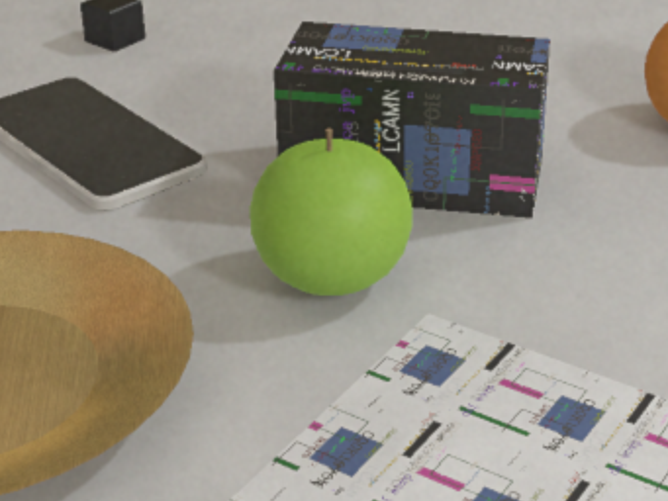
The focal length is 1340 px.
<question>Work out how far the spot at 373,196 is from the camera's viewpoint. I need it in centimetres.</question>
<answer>57.6 centimetres</answer>
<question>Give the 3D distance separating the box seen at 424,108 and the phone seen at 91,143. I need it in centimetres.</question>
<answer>19.1 centimetres</answer>
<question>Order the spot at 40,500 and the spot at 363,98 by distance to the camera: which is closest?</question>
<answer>the spot at 40,500</answer>
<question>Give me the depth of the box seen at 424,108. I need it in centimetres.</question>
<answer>64.6 centimetres</answer>
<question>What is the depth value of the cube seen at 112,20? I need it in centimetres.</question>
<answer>83.6 centimetres</answer>
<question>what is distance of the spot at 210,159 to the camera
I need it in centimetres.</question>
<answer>72.6 centimetres</answer>
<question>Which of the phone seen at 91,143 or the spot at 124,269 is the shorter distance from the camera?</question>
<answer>the spot at 124,269</answer>
